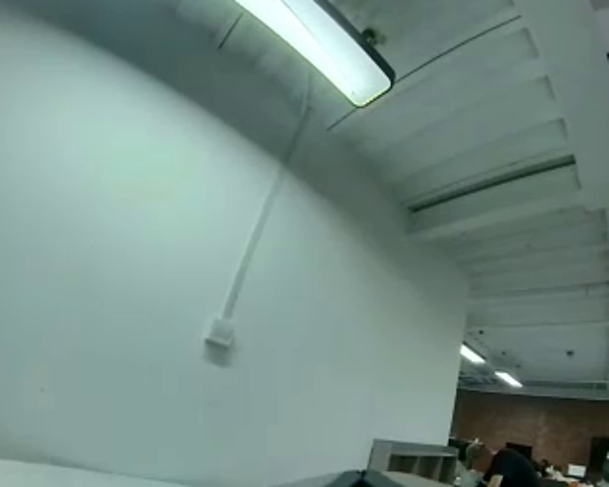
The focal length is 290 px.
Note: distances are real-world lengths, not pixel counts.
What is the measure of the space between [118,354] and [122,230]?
0.462m

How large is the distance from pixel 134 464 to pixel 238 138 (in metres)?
1.490

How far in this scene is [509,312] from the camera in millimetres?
2583

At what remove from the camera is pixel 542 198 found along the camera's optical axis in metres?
1.303

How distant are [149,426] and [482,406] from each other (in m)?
5.676

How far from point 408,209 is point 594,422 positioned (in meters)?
5.431

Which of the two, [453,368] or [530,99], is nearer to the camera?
[530,99]

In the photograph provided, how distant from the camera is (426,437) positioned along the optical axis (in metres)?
1.888

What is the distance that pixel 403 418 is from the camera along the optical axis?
1823 mm

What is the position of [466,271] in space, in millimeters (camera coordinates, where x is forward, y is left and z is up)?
(2332, -1419, -188)

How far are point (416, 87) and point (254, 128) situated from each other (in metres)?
0.808

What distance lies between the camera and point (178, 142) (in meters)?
1.302

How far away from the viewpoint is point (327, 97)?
1575 mm

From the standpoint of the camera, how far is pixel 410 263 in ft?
7.466

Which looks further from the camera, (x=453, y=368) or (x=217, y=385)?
(x=453, y=368)

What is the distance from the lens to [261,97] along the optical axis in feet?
5.276

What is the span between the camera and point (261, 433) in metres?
1.271

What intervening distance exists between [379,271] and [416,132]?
95.1cm

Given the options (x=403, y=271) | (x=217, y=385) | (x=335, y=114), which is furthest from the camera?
(x=403, y=271)

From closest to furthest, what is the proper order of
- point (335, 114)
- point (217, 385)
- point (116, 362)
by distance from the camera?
point (116, 362), point (217, 385), point (335, 114)

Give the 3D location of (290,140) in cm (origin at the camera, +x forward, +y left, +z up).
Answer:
(167.6, 8.1, 57.2)

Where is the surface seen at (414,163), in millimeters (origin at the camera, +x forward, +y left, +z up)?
(1718, -637, 506)

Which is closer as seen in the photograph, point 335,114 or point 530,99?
point 530,99
